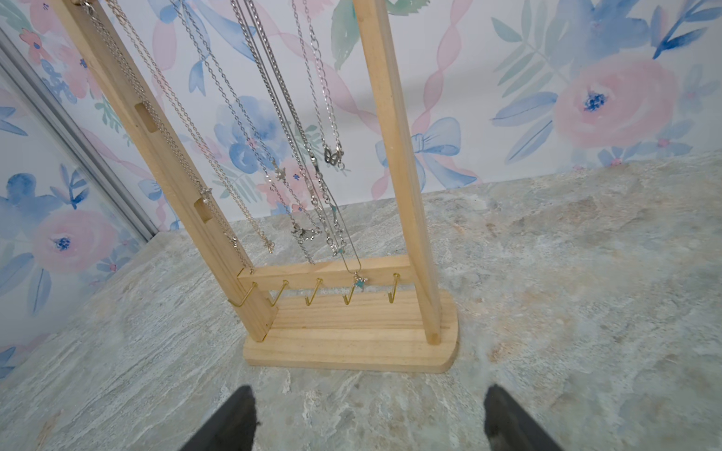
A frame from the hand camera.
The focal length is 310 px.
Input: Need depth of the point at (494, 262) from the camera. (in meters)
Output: 0.375 m
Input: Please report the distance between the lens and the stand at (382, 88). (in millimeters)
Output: 195 mm
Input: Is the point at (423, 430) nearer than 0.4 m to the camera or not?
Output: yes
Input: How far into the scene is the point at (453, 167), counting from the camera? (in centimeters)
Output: 53.1 cm
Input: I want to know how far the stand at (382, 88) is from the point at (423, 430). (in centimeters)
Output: 25.4 cm
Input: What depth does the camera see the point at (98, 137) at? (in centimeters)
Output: 67.5 cm
